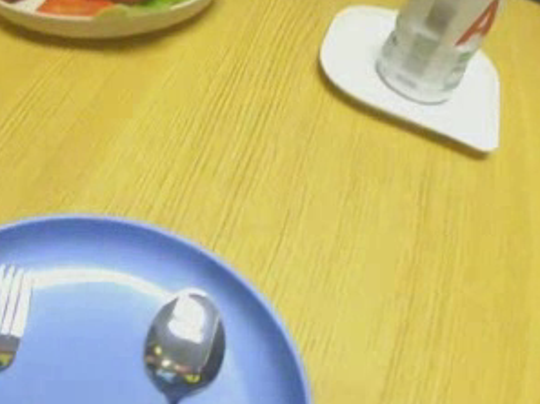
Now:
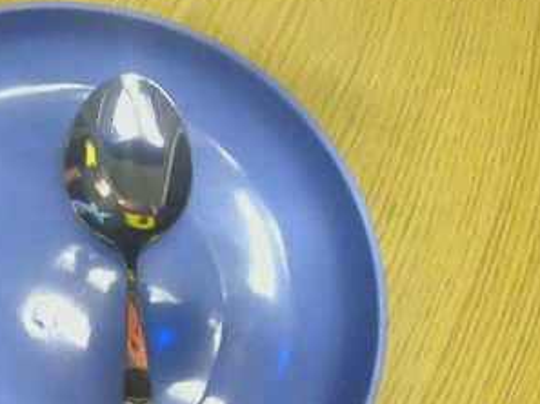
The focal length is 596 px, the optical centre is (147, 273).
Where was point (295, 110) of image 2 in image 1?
[233, 279]
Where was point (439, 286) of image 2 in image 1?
[358, 391]
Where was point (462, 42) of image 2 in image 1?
[359, 213]
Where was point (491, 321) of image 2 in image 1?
out of view
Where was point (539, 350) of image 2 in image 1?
out of view
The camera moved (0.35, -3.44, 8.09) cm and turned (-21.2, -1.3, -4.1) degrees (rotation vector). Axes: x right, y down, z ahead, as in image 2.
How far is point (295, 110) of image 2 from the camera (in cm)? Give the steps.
In image 1: (233, 279)
Lens distortion: too large to triangulate
Estimated depth ≈ 16.8 cm
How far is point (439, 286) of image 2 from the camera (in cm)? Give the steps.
In image 1: (358, 391)
Lens distortion: too large to triangulate
Estimated depth ≈ 19.3 cm
